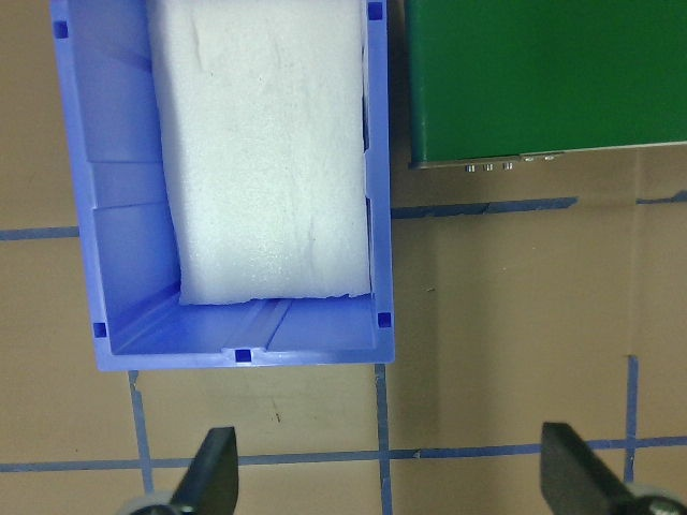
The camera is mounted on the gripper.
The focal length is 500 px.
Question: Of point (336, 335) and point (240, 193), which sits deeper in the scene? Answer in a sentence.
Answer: In terms of distance to the camera, between point (336, 335) and point (240, 193) the larger belongs to point (240, 193).

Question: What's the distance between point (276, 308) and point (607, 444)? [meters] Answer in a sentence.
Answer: The segment joining point (276, 308) and point (607, 444) has a length of 0.361 metres.

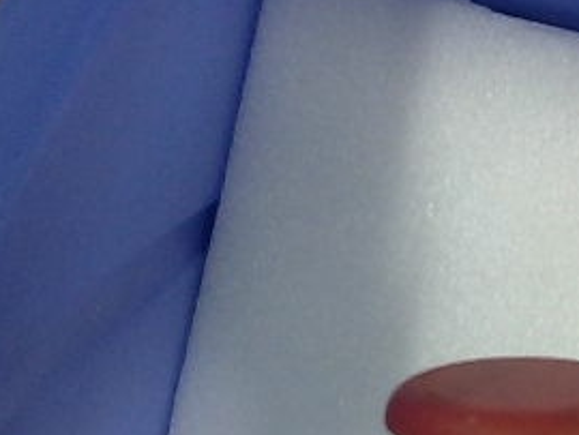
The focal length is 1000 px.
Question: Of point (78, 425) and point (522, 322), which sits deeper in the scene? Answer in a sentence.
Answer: In terms of distance to the camera, between point (78, 425) and point (522, 322) the larger belongs to point (522, 322).

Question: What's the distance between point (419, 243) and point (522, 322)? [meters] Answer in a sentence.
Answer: The segment joining point (419, 243) and point (522, 322) has a length of 0.027 metres.

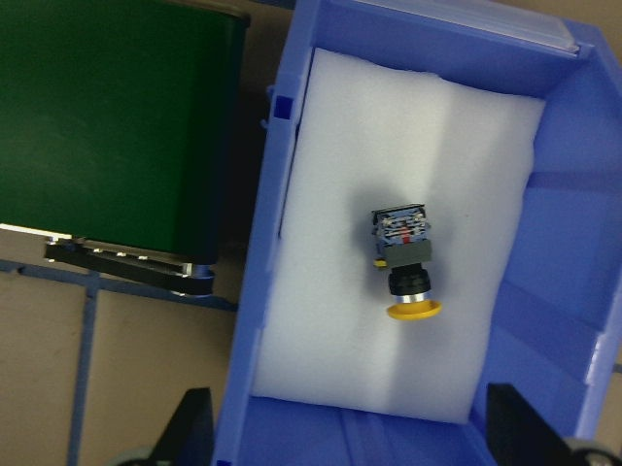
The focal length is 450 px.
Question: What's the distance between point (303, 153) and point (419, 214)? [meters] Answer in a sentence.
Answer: The segment joining point (303, 153) and point (419, 214) has a length of 0.092 metres.

